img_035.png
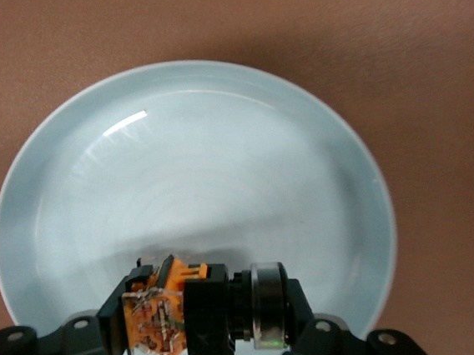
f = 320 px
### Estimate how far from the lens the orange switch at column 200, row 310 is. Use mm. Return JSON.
{"answer_mm": 119}

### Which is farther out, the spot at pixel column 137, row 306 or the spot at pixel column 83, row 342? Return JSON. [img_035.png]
{"answer": "spot at pixel column 137, row 306"}

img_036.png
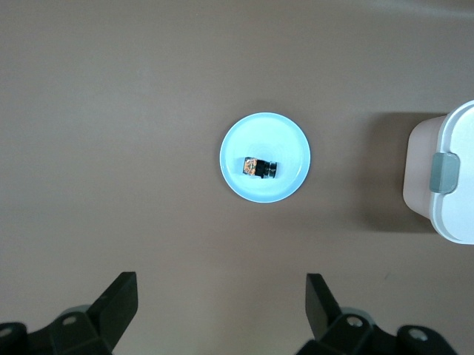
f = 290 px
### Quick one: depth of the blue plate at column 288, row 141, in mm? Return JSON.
{"answer_mm": 598}

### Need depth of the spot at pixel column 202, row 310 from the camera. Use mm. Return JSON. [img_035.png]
{"answer_mm": 119}

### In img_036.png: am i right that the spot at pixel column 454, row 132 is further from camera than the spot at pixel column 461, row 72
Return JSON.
{"answer": false}

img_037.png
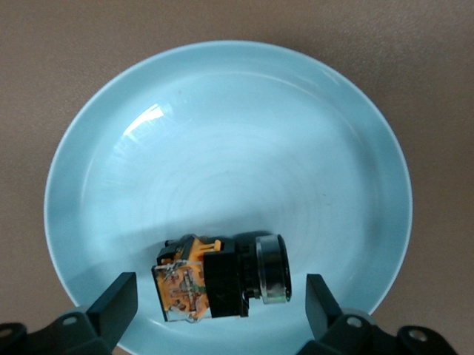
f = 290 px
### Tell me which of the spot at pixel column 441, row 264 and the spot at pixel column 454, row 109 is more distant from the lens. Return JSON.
{"answer": "spot at pixel column 441, row 264"}

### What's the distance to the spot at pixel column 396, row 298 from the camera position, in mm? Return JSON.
{"answer_mm": 188}

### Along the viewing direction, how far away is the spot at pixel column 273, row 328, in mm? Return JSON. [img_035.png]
{"answer_mm": 121}

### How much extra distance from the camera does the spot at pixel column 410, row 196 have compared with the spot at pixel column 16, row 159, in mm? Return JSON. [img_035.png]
{"answer_mm": 40}

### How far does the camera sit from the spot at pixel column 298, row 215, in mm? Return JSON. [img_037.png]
{"answer_mm": 161}

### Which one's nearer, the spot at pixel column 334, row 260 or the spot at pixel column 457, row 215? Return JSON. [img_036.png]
{"answer": "spot at pixel column 457, row 215"}

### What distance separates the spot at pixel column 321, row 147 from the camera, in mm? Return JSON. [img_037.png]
{"answer_mm": 149}

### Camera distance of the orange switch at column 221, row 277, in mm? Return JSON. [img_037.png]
{"answer_mm": 138}

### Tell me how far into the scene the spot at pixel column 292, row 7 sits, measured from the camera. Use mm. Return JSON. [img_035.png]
{"answer_mm": 143}

